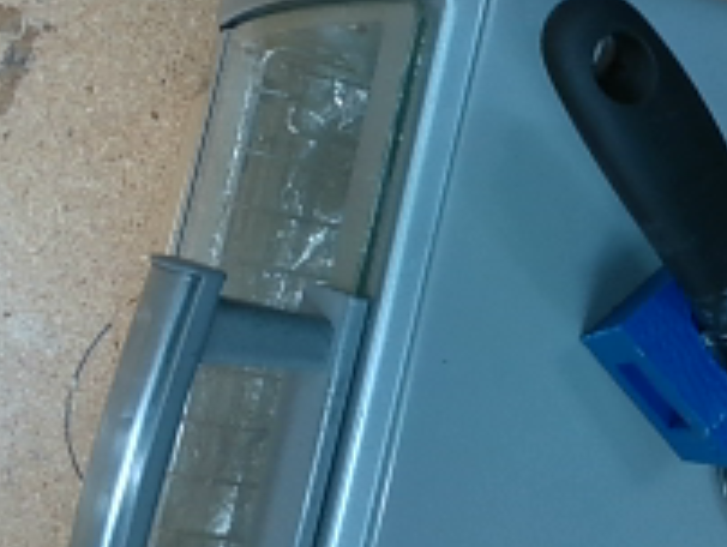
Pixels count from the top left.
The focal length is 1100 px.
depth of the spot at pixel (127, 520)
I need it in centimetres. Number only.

24.1

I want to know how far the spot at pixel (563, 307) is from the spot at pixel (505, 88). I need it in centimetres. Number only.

5.7

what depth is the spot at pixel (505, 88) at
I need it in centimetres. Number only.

26.5

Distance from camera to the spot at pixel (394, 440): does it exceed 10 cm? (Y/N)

Y.

